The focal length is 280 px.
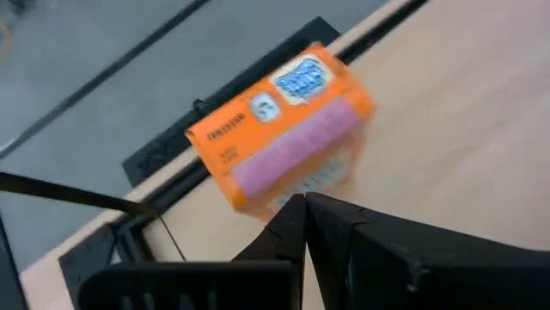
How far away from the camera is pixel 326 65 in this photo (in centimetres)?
11.6

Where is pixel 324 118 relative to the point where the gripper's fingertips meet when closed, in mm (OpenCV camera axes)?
(8, -34, -2)

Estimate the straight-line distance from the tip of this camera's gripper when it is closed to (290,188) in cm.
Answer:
1.7

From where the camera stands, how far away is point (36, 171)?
4.590ft

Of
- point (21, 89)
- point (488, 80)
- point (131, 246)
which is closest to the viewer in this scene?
point (488, 80)

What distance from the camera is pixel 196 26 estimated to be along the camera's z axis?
4.945 feet

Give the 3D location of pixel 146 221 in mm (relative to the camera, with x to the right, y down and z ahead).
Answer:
(-121, 59, 257)

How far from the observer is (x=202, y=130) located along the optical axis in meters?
0.113

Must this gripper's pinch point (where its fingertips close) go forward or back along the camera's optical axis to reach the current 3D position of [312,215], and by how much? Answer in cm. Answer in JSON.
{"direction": "back", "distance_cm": 2.4}

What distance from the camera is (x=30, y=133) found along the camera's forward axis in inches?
58.47

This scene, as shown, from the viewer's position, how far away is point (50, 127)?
1.475 meters

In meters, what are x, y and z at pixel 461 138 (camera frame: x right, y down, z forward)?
(0.141, -0.015, 0.211)

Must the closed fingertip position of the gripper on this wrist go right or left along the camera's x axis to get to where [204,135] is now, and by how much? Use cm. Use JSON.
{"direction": "left", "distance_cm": 4.0}

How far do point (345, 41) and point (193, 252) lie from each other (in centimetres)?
24.2

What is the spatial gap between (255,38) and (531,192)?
139.6 cm

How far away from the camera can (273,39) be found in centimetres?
138.3

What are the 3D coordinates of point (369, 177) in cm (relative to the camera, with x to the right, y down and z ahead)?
(7.0, 1.5, 21.3)

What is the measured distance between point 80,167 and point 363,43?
152.7 cm

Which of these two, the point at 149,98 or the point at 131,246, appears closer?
the point at 131,246

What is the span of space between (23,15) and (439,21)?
251.6cm

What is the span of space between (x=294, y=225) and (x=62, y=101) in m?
1.897

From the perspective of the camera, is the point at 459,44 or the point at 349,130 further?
the point at 459,44

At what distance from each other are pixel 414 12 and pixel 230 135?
0.241m

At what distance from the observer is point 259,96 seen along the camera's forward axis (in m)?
0.113

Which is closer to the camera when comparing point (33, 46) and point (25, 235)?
point (25, 235)

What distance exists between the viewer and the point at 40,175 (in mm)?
1386

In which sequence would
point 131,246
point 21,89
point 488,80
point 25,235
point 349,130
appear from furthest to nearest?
point 21,89
point 25,235
point 131,246
point 488,80
point 349,130
